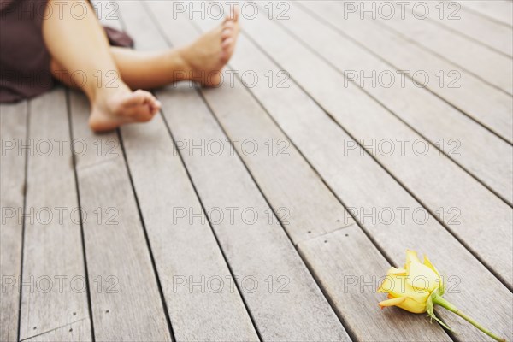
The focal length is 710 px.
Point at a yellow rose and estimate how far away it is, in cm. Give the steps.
Pixel: (411, 285)
Endpoints: (380, 305), (436, 269)
Apparent size = √((436 − 380)² + (305 − 269)²) = 67 px
Physical size ≈ 6.5 cm
Depth = focal length × physical size ÷ apparent size = 710 × 6.5 ÷ 67 = 68.9 cm
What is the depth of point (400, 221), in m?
0.806
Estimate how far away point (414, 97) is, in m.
0.994
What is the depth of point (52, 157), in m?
0.965
